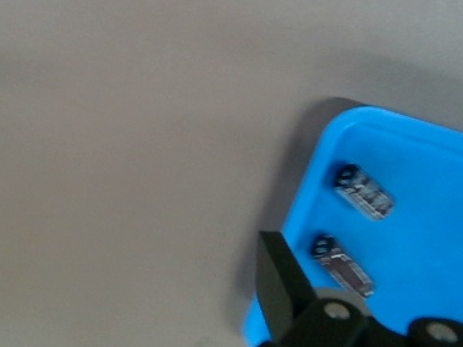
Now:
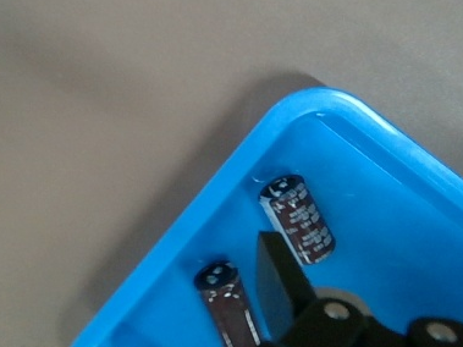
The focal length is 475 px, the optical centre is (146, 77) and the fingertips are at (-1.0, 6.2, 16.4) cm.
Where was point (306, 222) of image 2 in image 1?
[370, 194]
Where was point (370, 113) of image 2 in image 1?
[393, 114]
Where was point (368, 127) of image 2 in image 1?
[394, 123]
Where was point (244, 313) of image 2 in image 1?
[350, 265]
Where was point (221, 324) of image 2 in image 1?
[339, 275]
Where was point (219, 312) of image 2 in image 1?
[335, 269]
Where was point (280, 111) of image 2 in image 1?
[331, 130]
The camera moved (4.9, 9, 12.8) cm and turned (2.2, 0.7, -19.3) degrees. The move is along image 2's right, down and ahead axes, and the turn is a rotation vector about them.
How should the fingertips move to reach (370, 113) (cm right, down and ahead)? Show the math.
In image 1: (393, 114)
Lens distortion: small
With the camera's turn undone = (393, 114) rotated by (-2.2, -0.7, 19.3) degrees = (358, 211)
Disparity in y = 211 − 113 = 98 px
Pixels from centre = 211 − 77 = 134 px
Depth = (focal length × move down − pixels from centre × move ahead) ÷ disparity = (475 × 9 − 134 × 12.8) ÷ 98 = (4275 − 1715.2) ÷ 98 = 2559.8 ÷ 98 = 26.1 cm
Right of the camera = (x − centre x) × depth ÷ focal length = (370 − 146) × 26.1 ÷ 475 = 12.3 cm
Down from the camera = (y − centre y) × depth ÷ focal length = (113 − 77) × 26.1 ÷ 475 = 2.0 cm
From the fingertips = (right, down, depth) − fingertips = (12.3, 2.0, 26.1) − (-1.0, 6.2, 16.4) = (13.3, -4.2, 9.7) cm
Would the fingertips close on that exact spot? no
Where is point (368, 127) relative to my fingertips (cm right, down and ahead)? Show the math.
In image 1: (394, 123)
Lens distortion: small
With the camera's turn undone = (394, 123) rotated by (-2.2, -0.7, 19.3) degrees = (356, 220)
Disparity in y = 220 − 127 = 93 px
Pixels from centre = 220 − 77 = 143 px
Depth = (focal length × move down − pixels from centre × move ahead) ÷ disparity = (475 × 9 − 143 × 12.8) ÷ 93 = (4275 − 1830.4) ÷ 93 = 2444.6 ÷ 93 = 26.3 cm
Right of the camera = (x − centre x) × depth ÷ focal length = (368 − 146) × 26.3 ÷ 475 = 12.3 cm
Down from the camera = (y − centre y) × depth ÷ focal length = (127 − 77) × 26.3 ÷ 475 = 2.8 cm
From the fingertips = (right, down, depth) − fingertips = (12.3, 2.8, 26.3) − (-1.0, 6.2, 16.4) = (13.3, -3.4, 9.9) cm
Would the fingertips close on that exact spot? no
